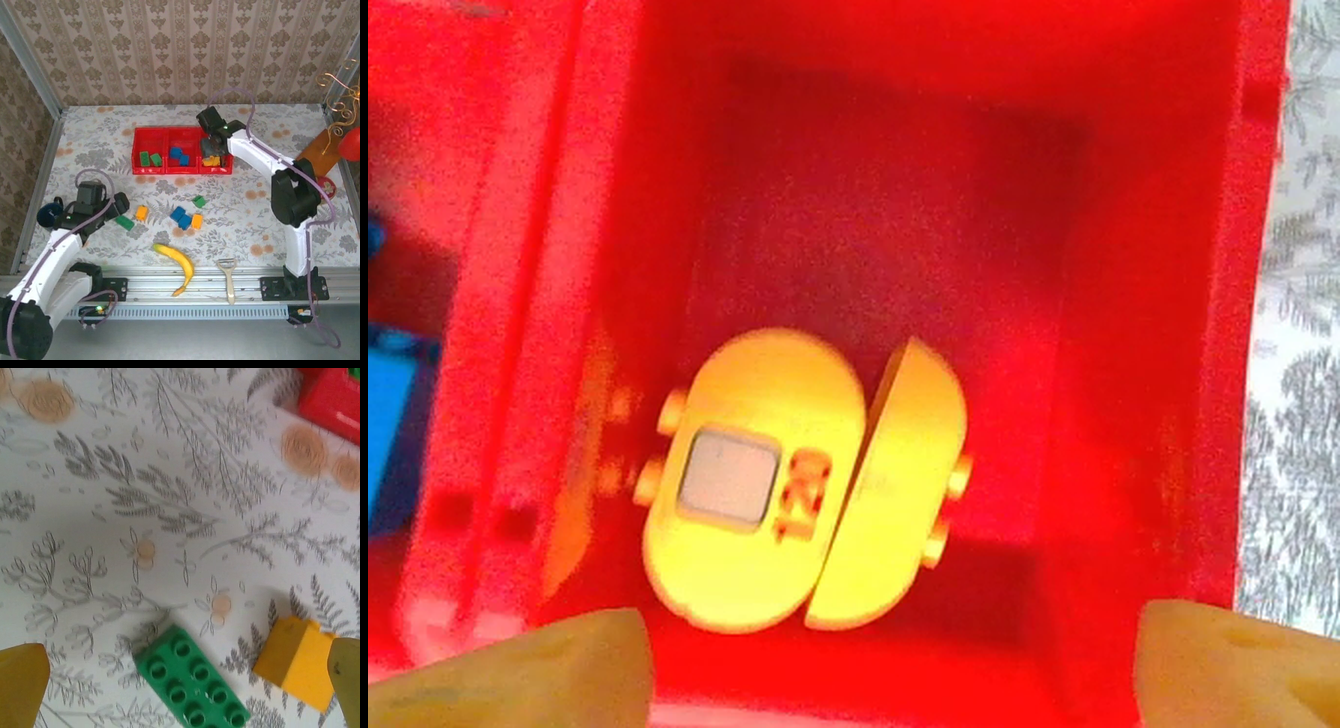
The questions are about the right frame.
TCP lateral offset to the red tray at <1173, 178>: right 6 centimeters
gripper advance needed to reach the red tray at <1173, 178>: 8 centimeters
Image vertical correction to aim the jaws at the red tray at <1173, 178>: up
